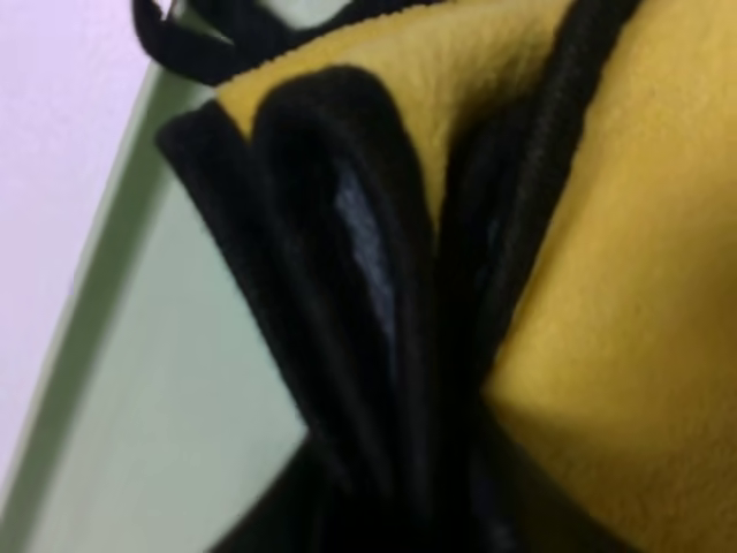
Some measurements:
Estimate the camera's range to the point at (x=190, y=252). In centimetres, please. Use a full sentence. Seen from the camera, the point at (x=190, y=252) lies at a depth of 18.2 centimetres.
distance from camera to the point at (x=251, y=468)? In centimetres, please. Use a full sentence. In camera coordinates, the point at (x=251, y=468) has a depth of 19.1 centimetres.
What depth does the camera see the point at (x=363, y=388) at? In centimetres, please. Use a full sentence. The point at (x=363, y=388) has a depth from the camera of 9.8 centimetres.
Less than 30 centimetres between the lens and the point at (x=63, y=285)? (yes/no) yes
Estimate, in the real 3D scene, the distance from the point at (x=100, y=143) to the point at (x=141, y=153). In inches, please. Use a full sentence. The 3D distance between the point at (x=100, y=143) and the point at (x=141, y=153) comes to 0.5 inches.
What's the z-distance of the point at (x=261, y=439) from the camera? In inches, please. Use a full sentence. The point at (x=261, y=439) appears at a camera distance of 7.4 inches.
